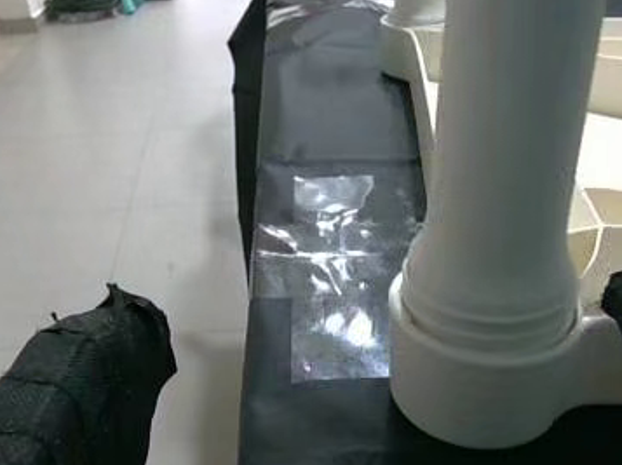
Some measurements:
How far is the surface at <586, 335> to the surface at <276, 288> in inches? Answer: 4.9
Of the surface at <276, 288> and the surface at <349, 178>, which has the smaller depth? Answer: surface at <276, 288>
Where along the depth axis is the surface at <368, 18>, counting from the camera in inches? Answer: 25.1
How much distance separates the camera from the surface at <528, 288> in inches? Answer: 7.4
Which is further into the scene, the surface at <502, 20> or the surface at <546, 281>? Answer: surface at <546, 281>
